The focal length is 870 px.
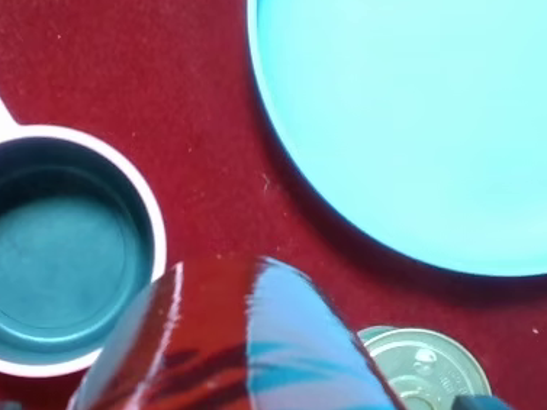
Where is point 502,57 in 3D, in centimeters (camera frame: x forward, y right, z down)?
(38.9, 9.7, -6.3)

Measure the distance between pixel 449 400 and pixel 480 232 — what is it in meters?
0.070

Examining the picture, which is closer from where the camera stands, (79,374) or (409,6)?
(79,374)

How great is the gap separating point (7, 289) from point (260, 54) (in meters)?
0.137

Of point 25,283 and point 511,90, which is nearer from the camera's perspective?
point 25,283

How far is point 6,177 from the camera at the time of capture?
34.3 centimetres

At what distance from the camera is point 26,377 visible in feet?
1.137

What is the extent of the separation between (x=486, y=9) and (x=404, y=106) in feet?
0.183

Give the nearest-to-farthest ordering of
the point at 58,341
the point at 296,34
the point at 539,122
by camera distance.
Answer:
the point at 58,341 < the point at 296,34 < the point at 539,122

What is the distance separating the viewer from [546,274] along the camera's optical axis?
39.6 cm

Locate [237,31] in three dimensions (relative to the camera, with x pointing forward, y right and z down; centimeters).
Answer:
(37.2, -1.5, -7.3)

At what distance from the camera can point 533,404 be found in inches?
15.42

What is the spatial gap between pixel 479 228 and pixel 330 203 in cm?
6.7

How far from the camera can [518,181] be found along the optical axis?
38.5cm

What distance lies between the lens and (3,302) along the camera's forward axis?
13.51 inches

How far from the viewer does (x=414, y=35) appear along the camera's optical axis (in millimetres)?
381

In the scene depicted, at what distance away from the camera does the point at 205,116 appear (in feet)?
1.205
